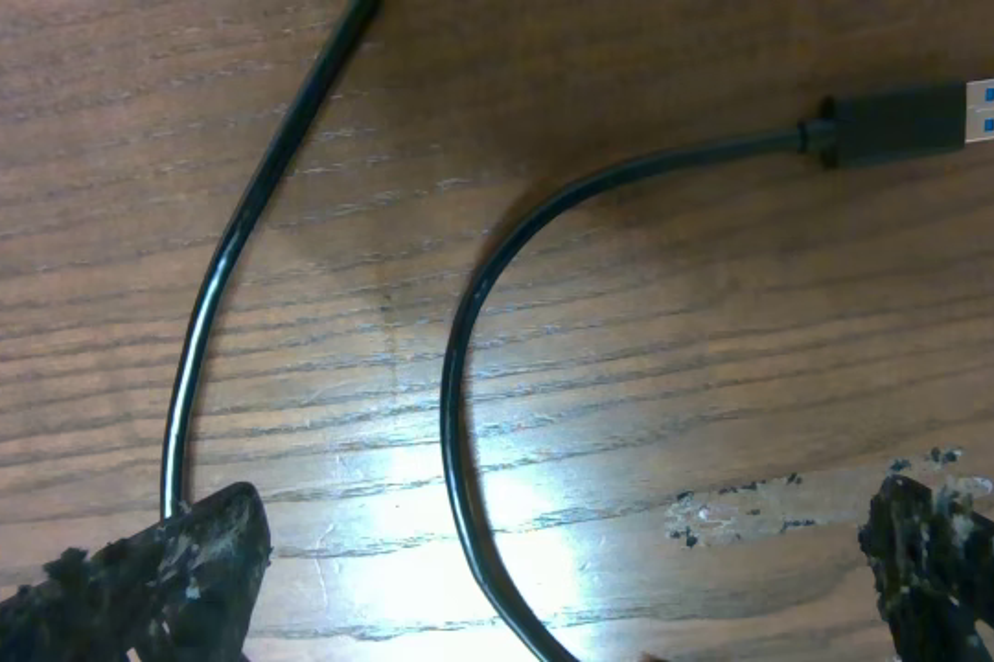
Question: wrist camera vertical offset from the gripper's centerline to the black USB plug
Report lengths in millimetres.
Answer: 59 mm up

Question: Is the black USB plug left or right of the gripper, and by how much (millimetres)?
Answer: 74 mm right

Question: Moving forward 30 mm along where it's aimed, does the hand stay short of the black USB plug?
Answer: yes

